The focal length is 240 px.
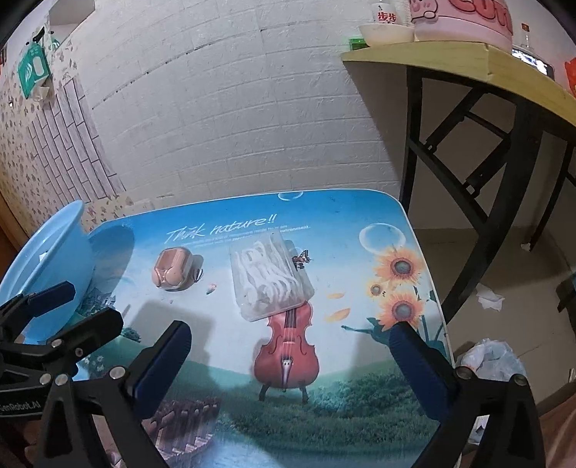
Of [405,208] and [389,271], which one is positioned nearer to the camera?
[389,271]

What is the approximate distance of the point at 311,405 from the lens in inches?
4.82

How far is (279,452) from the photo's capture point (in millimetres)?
99

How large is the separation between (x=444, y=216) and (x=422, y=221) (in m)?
0.102

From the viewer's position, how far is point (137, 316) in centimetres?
19.7

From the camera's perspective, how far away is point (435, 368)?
2.39 inches

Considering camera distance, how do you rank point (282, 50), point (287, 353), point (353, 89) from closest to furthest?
1. point (287, 353)
2. point (282, 50)
3. point (353, 89)

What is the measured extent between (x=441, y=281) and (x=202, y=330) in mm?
898

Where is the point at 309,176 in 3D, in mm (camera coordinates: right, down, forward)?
(73, -196, 776)

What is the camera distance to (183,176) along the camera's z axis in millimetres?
797

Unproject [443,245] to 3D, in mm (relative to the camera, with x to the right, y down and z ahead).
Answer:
(694, 39, 885)

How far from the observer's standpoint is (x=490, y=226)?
0.249m

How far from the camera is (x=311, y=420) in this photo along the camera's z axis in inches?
4.48

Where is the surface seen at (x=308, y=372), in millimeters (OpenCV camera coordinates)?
(14, 95, 142)

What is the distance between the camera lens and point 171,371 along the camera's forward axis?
0.076m

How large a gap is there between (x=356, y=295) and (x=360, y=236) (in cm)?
7.5

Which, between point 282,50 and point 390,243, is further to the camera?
point 282,50

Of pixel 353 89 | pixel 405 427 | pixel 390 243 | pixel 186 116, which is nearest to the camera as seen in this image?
pixel 405 427

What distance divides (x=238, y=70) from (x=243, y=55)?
4.9cm

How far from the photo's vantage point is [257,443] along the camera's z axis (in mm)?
105

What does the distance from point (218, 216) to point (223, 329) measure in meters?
0.175

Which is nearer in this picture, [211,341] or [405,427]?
[405,427]

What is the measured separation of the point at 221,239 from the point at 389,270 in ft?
0.617
